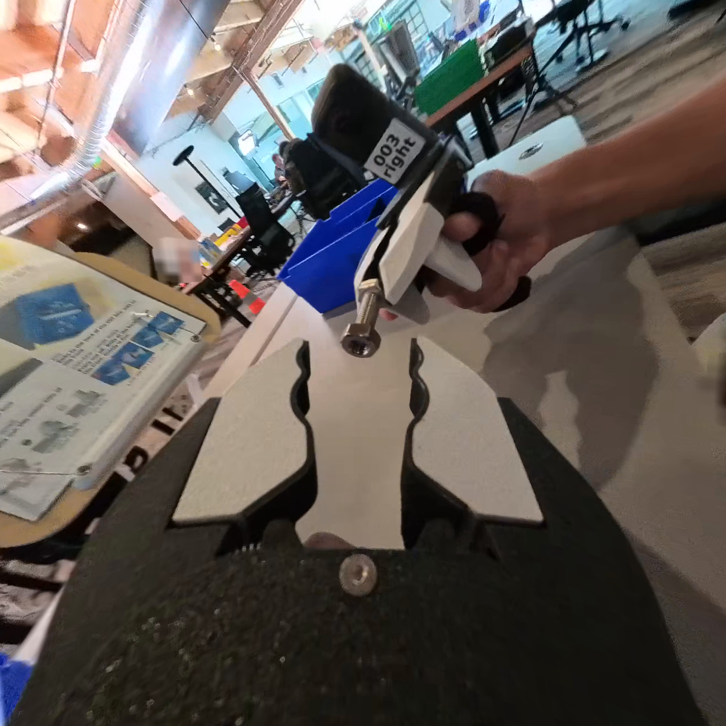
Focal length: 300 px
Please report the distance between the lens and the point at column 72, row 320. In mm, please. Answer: About 388 mm.
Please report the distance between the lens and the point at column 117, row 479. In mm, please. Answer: About 1483 mm.
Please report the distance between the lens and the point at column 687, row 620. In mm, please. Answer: About 123 mm.
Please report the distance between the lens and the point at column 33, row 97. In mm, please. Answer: About 3896 mm.
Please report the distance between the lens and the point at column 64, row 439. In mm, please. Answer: About 325 mm.
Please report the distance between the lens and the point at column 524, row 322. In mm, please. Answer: About 273 mm.
